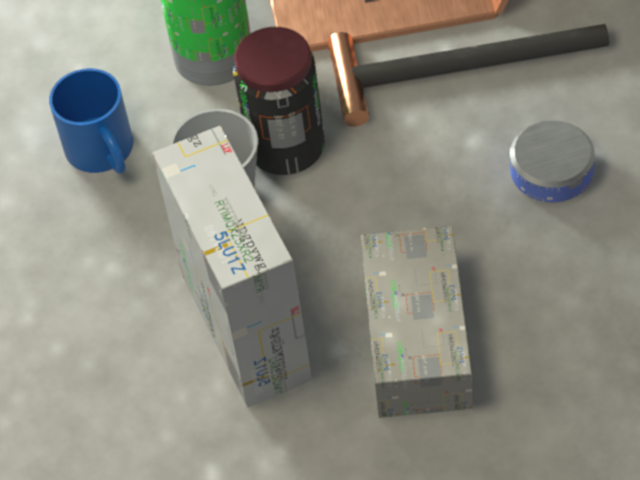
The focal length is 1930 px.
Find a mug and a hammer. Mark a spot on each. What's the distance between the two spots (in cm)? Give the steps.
Mug: at (89, 105), depth ≈ 204.7 cm
Hammer: at (445, 62), depth ≈ 204.6 cm
Difference across the image ≈ 38.0 cm
Depth difference = 204.7 − 204.6 = 0.1 cm
Total distance = √(difference across the image² + depth difference²) = √(38.0² + 0.1²) = 38.0 cm
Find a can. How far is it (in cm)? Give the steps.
Pixel: (552, 161)
Edge pixels: (510, 161), (593, 161)
Size in the image = 593 − 510 = 83 px
Actual size ≈ 8.3 cm
Distance = focal length × actual size / size in the image = 1930 × 8.3 / 83 = 193.0 cm
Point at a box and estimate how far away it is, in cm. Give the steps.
Pixel: (416, 322)
Edge pixels: (408, 230), (426, 412)
Size in the image = √((426 − 408)² + (412 − 230)²) = 183 px
Actual size ≈ 17.9 cm
Distance = focal length × actual size / size in the image = 1930 × 17.9 / 183 = 188.8 cm
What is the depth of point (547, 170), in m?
1.940
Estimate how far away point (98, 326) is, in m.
1.917
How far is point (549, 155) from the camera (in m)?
1.950
